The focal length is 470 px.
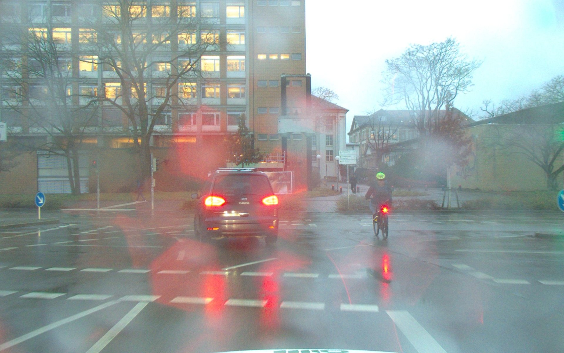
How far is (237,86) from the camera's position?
66988 millimetres

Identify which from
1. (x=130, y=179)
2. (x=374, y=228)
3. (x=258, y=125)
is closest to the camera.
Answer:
(x=374, y=228)

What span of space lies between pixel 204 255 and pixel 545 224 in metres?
9.44

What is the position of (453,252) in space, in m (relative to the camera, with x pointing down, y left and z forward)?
(1.55, -3.44, 9.78)

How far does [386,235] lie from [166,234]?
18.7 ft

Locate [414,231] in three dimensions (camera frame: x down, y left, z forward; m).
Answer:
(1.39, -3.24, 12.03)

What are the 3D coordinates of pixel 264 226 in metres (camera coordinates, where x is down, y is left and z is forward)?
(1.11, 0.49, 10.47)

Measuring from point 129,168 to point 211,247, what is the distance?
4598 centimetres

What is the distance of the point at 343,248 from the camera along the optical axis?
12.1 m

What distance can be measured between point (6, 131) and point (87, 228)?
5.13m

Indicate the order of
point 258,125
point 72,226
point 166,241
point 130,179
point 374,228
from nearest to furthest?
point 166,241
point 374,228
point 72,226
point 130,179
point 258,125

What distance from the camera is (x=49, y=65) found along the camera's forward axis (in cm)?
3961

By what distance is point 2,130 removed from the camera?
62.2 ft

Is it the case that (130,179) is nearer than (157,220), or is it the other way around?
(157,220)

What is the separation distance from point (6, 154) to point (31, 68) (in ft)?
11.3

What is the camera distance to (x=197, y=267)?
1012cm

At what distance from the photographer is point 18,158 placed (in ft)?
63.1

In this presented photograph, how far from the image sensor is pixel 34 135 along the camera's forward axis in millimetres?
19511

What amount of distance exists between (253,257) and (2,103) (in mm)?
14297

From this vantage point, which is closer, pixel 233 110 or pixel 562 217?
pixel 562 217

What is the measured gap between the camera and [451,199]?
87.2 feet

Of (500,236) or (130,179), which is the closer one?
(500,236)

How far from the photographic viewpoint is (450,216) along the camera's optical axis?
88.3 feet
